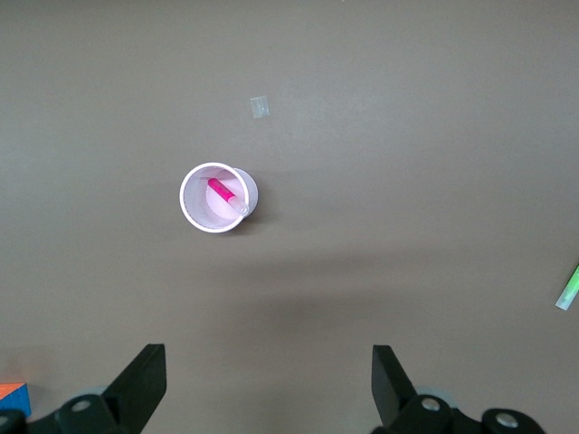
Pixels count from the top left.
Input: how far to the pink marker seen at column 222, row 190 from gripper tips in each direction
Roughly is fine.
Output: 89 millimeters to the left / 76 millimeters up / 337 millimeters forward.
